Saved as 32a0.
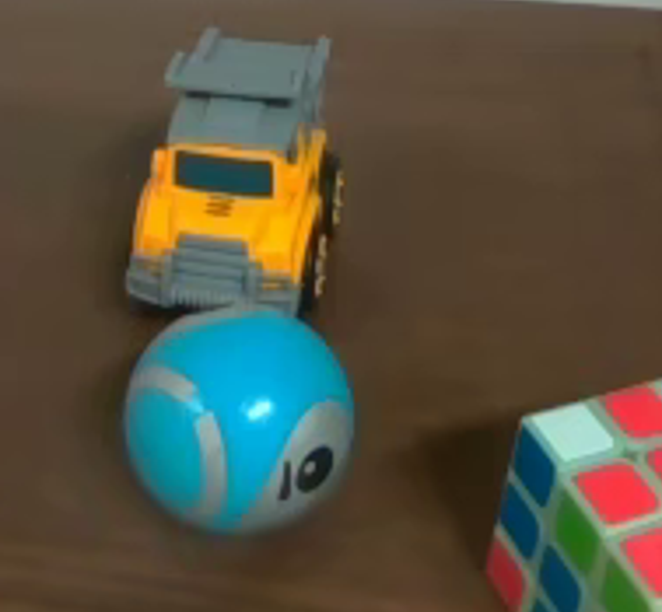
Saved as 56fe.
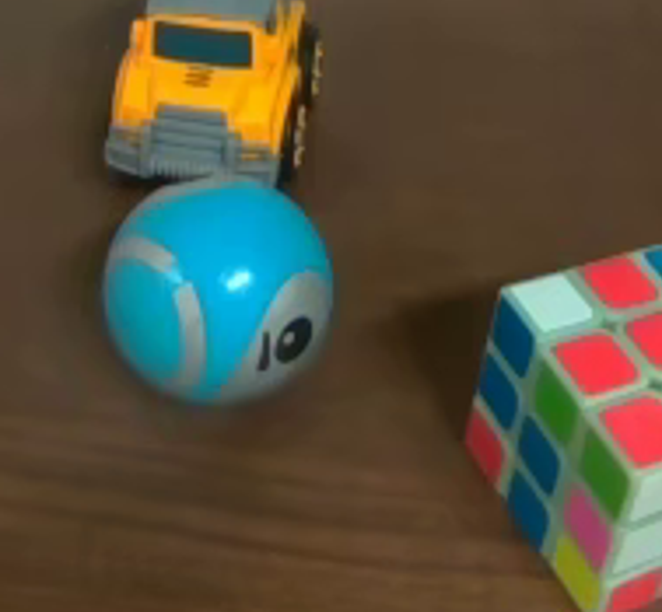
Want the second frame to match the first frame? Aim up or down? up
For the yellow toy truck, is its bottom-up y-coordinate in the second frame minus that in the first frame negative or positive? positive
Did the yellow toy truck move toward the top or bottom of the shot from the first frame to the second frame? top
